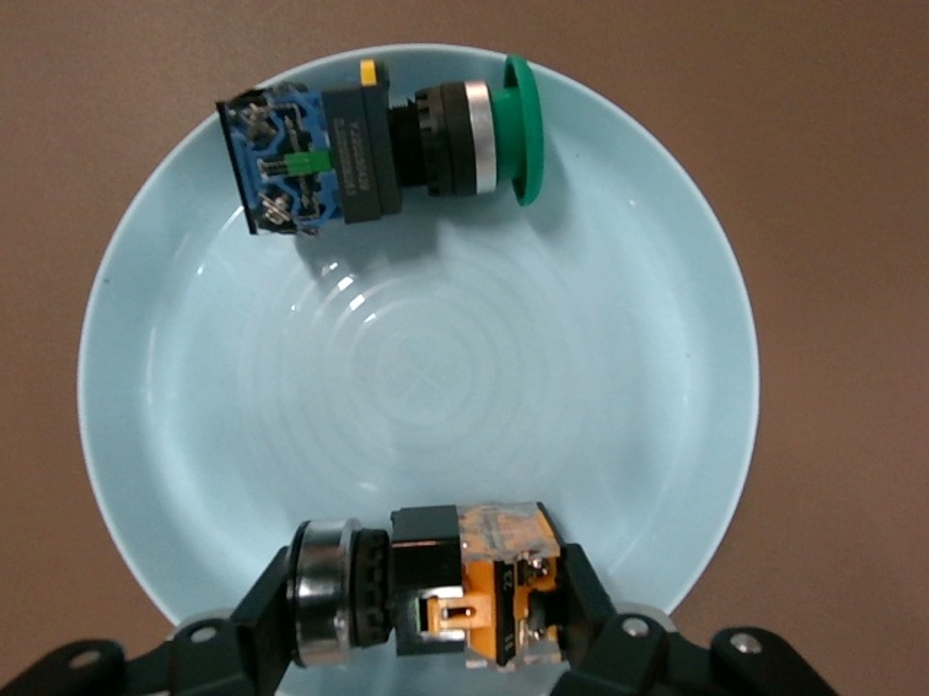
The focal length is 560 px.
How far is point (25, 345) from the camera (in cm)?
17.4
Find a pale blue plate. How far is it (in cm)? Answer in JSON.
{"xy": [485, 348], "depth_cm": 17.0}
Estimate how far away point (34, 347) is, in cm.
17.4
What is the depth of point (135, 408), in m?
0.163
